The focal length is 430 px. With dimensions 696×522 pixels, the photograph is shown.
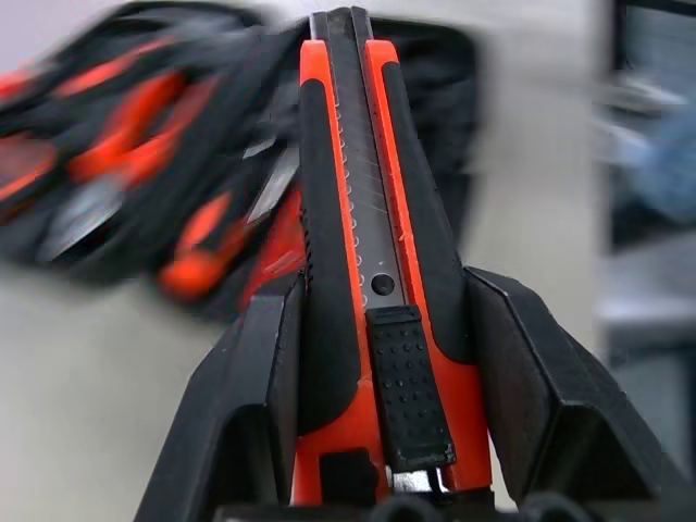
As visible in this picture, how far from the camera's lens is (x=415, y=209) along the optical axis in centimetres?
9.8

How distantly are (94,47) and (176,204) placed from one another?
166 millimetres

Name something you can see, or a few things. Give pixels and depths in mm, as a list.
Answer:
- knife [371,206]: 103 mm

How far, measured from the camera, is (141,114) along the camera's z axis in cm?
24.1

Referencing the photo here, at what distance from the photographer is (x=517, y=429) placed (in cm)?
6.5

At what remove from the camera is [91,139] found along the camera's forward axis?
0.237 meters

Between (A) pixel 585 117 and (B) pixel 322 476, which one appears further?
(A) pixel 585 117

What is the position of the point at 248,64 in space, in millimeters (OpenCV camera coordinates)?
(-62, -125, 269)

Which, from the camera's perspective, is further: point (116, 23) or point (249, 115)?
point (116, 23)

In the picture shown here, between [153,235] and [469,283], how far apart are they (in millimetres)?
160

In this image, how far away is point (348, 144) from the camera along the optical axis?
113 mm

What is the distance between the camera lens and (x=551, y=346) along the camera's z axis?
0.062 metres

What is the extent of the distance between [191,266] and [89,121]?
12.5 centimetres

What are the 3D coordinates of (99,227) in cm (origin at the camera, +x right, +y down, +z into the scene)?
(-11.9, -1.7, 20.5)

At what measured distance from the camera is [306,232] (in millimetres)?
97

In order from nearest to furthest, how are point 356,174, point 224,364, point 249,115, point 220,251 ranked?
point 224,364 < point 356,174 < point 220,251 < point 249,115

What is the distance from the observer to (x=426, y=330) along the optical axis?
81 mm

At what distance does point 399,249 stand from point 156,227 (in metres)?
0.145
